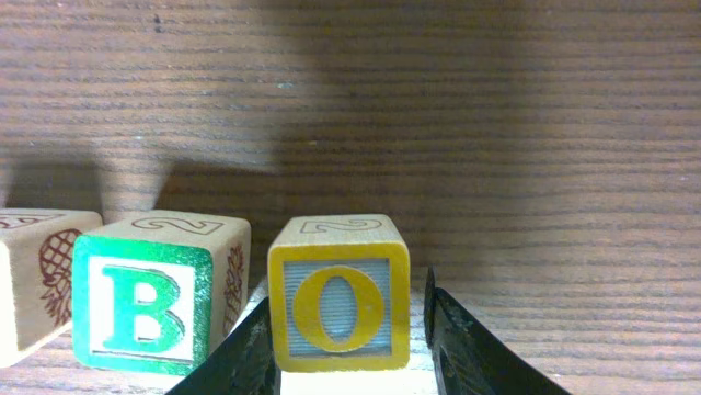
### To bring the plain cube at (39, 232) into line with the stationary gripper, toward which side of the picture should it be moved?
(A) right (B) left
(A) right

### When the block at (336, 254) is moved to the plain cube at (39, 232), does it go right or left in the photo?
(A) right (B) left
(B) left

